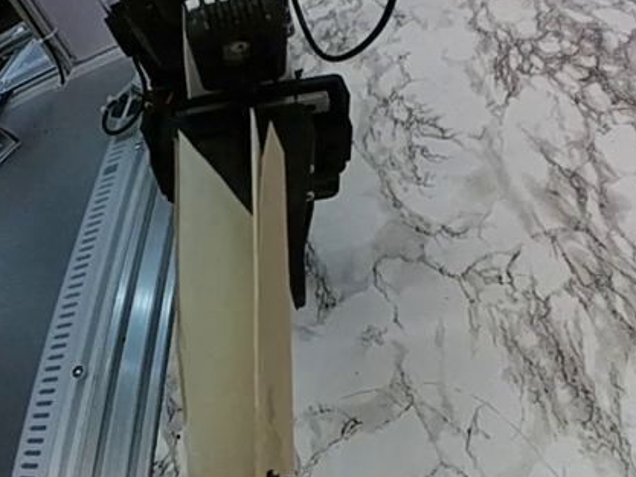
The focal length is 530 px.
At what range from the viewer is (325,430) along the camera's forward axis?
0.29 m

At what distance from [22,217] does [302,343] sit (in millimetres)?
406

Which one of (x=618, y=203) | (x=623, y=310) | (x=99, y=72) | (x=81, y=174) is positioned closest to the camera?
(x=623, y=310)

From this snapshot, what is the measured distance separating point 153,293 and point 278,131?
0.748 ft

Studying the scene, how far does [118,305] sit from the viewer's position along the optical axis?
0.41m

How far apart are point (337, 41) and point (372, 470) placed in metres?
0.47

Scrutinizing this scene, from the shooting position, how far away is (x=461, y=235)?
357mm

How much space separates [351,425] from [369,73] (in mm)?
354

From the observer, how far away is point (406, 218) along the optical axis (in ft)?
1.25

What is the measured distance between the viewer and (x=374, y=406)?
296 millimetres

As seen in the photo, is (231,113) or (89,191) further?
(89,191)

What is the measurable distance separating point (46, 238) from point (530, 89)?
498 millimetres

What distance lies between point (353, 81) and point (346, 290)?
25.0 cm

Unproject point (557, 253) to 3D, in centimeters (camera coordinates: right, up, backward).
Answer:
(15.9, -0.9, -32.5)

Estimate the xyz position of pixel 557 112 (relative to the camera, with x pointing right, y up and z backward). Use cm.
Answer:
(20.4, 10.5, -40.7)

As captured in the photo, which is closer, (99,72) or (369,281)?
(369,281)

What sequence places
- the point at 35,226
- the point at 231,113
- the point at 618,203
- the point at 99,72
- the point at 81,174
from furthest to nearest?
the point at 99,72 → the point at 81,174 → the point at 35,226 → the point at 618,203 → the point at 231,113

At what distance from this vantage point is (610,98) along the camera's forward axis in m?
0.40

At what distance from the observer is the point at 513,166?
0.38 meters

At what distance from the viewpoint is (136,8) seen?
30.9 cm

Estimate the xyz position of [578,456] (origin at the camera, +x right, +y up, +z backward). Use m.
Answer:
(0.142, -0.113, -0.243)

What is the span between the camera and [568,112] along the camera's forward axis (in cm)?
40.4

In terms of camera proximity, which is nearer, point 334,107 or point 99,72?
point 334,107
